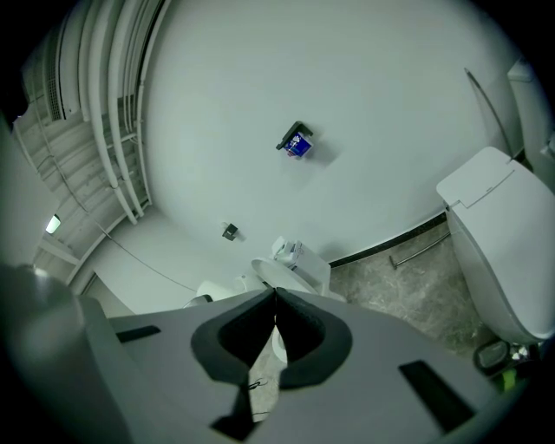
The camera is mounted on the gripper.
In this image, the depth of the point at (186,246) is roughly 1.878 m.
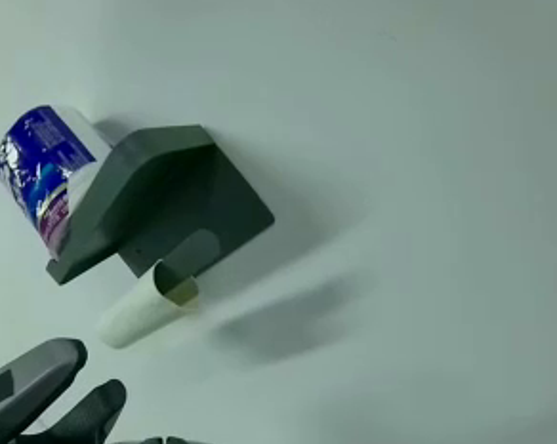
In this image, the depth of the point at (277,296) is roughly 0.255 m.
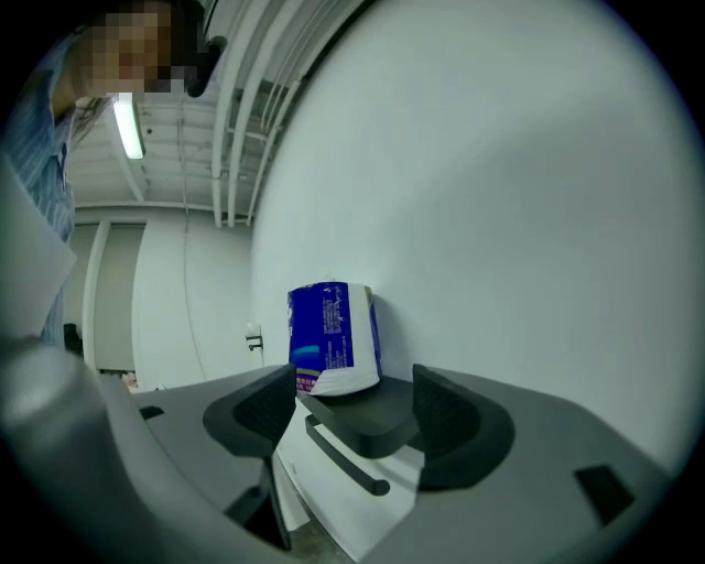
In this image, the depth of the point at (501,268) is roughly 0.095 m.
